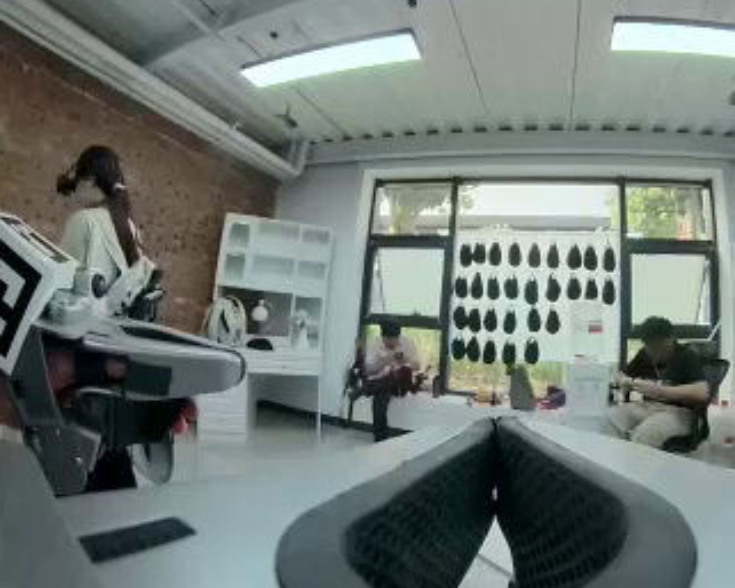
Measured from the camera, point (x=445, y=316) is 3325 millimetres away.
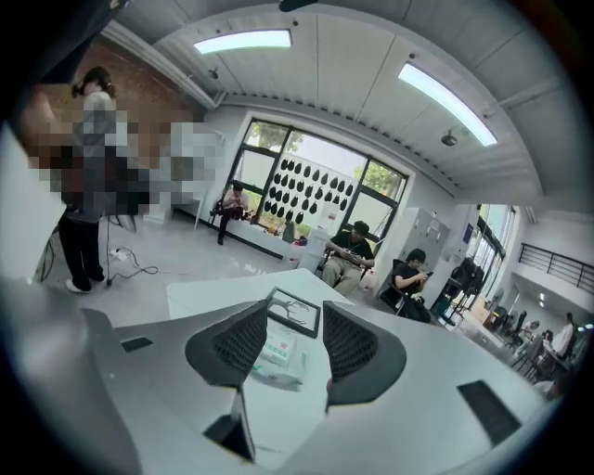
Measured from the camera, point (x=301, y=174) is 2665 millimetres away.
